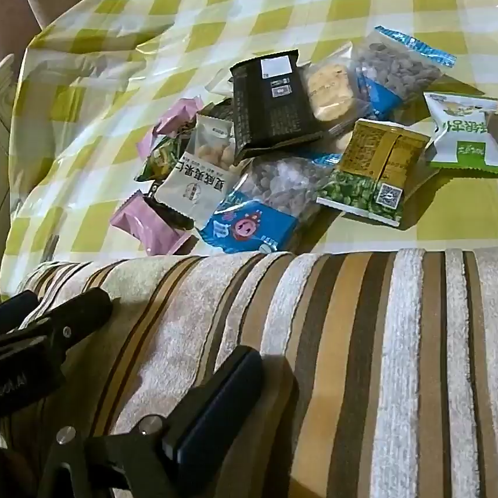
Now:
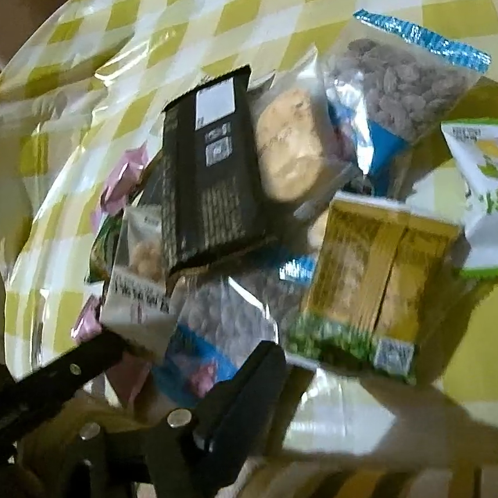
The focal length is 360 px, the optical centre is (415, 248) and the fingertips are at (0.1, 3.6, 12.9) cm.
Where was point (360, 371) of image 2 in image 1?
[366, 208]
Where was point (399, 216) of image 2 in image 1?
[396, 129]
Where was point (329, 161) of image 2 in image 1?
[357, 100]
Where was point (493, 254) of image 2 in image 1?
[450, 157]
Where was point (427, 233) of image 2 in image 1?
[412, 138]
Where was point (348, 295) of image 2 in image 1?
[365, 161]
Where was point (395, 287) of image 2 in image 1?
[393, 158]
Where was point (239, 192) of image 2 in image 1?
[297, 111]
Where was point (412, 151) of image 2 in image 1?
[403, 109]
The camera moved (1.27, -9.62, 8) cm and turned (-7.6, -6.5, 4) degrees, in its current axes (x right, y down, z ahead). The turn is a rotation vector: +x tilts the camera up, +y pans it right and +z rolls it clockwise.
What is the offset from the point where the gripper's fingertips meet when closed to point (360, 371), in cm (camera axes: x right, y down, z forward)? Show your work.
Match in image 1: (366, 208)
Lens distortion: small
Corrected for the turn = (366, 208) rotated by (7.6, 6.5, -4) degrees = (402, 161)
Disparity in y = 161 − 371 = -210 px
Pixels from centre = 161 − 248 = -87 px
Depth = (focal length × move down − pixels from centre × move ahead) / disparity = (360 × (-9.62) − (-87) × 8) / (-210) = (-3463.2 − (-696)) / (-210) = -2767.2 / (-210) = 13.2 cm
Right of the camera ≈ -2.1 cm
Down from the camera ≈ 4.7 cm
From the fingertips = (right, down, depth) − fingertips = (-2.1, 4.7, 13.2) − (0.1, 3.6, 12.9) = (-2.2, 1.1, 0.3) cm
If I closed now, would that point be between the fingertips? maybe
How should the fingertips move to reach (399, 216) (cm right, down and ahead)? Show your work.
Match in image 1: (396, 129)
Lens distortion: small
Corrected for the turn = (396, 129) rotated by (7.6, 6.5, -4) degrees = (427, 74)
Disparity in y = 74 − 216 = -142 px
Pixels from centre = 74 − 248 = -174 px
Depth = (focal length × move down − pixels from centre × move ahead) / disparity = (360 × (-9.62) − (-174) × 8) / (-142) = (-3463.2 − (-1392)) / (-142) = -2071.2 / (-142) = 14.6 cm
Right of the camera = (x − centre x) × depth / focal length = (399 − 415) × 14.6 / 360 = -0.6 cm
Down from the camera = (y − centre y) × depth / focal length = (216 − 248) × 14.6 / 360 = -1.3 cm
From the fingertips = (right, down, depth) − fingertips = (-0.6, -1.3, 14.6) − (0.1, 3.6, 12.9) = (-0.7, -4.9, 1.7) cm
If I closed now, would that point be between the fingertips? no
